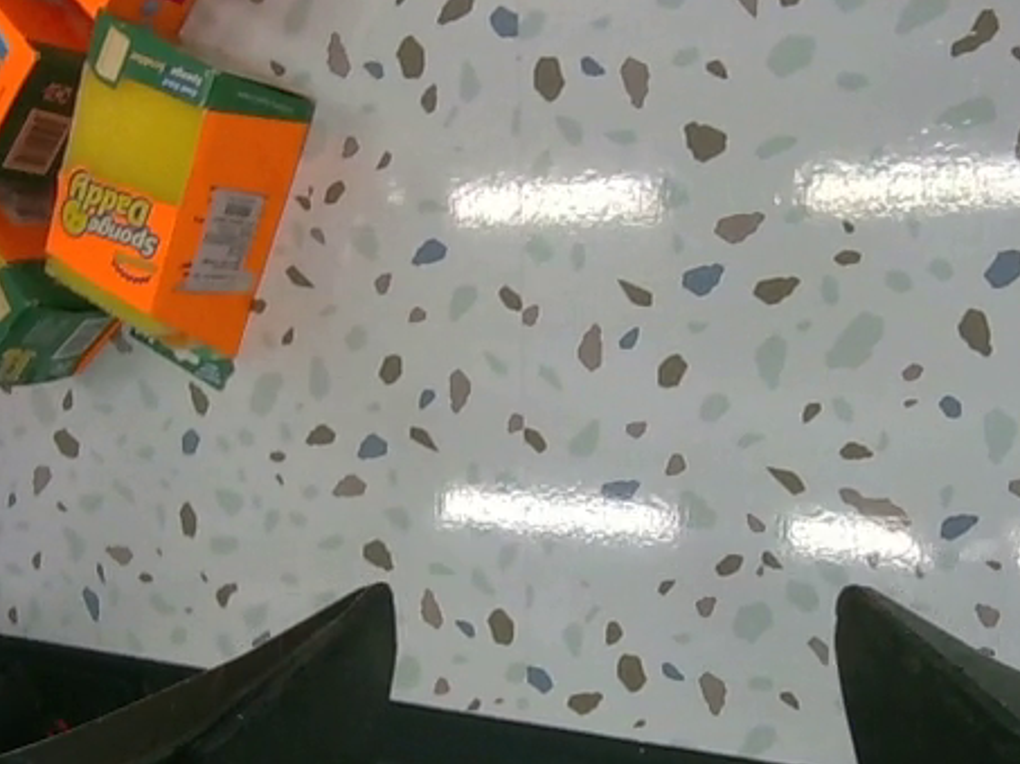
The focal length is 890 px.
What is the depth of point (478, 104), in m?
0.40
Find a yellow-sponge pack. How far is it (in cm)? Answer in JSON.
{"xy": [185, 147], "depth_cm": 38.1}
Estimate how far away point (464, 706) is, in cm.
46.5
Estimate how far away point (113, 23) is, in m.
0.38
